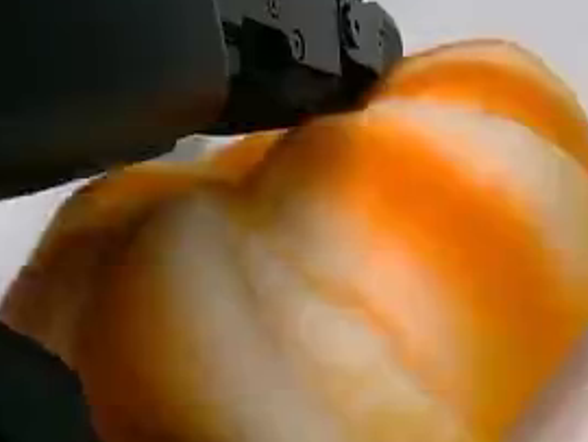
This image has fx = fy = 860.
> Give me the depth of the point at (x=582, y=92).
16.0 cm
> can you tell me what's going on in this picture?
a robot gripper's dark parts are close up against a glossy, rounded thing with orange-brown and cream patches that looks like a bread roll. it fills most of the view and is a bit blurry. the background behind it is plain and pale.
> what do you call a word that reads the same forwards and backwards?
it's called a palindrome.
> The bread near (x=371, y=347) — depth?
10.5 cm
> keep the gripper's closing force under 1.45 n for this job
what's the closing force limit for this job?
the closing force limit is 1.45 n.
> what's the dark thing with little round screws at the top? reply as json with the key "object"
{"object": "part of the robot gripper"}
